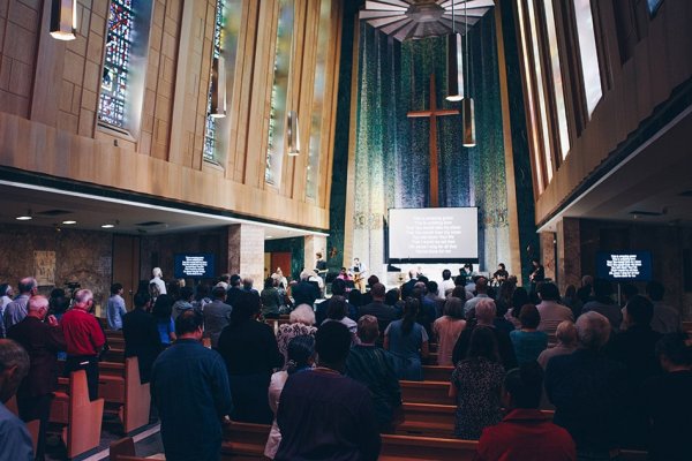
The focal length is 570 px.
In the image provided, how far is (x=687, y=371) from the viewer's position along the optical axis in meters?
2.57

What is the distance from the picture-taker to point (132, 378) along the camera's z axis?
5.70 m

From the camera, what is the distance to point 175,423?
3.10 meters

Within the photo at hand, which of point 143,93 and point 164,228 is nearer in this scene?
point 143,93

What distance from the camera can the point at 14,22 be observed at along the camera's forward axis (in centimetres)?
702

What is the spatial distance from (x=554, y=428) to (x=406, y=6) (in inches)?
712

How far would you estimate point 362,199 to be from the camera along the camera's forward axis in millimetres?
20609

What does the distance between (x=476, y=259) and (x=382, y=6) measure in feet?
28.6

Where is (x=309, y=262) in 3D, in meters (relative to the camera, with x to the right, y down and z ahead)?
(-1.23, 1.07, 19.09)

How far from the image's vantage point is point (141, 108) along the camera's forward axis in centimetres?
988

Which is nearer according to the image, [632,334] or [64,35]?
[632,334]

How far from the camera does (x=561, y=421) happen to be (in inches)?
113

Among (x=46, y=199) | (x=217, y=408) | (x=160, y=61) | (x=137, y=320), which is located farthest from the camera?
(x=160, y=61)

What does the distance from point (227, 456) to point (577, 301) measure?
202 inches

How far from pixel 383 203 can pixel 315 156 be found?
136 inches

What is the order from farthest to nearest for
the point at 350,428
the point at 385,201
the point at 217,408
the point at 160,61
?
1. the point at 385,201
2. the point at 160,61
3. the point at 217,408
4. the point at 350,428

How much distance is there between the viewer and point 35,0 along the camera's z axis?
720 cm

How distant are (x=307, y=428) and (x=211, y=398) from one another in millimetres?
1042

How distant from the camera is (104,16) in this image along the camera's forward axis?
28.2 ft

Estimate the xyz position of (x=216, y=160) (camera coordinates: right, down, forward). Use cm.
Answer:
(-295, -159, 1286)

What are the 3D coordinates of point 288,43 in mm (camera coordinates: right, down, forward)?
(-1555, -5105, 15398)

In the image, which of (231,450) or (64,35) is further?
(64,35)

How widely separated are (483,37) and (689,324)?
13757mm
